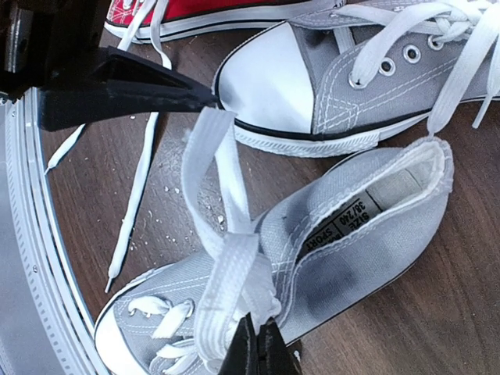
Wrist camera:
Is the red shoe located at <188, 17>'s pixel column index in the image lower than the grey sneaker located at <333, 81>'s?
Yes
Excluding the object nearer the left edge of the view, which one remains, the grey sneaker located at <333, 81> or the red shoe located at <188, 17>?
The grey sneaker
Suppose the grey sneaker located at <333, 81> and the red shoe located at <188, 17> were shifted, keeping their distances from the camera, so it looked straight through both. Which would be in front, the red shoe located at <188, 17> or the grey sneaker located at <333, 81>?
The grey sneaker
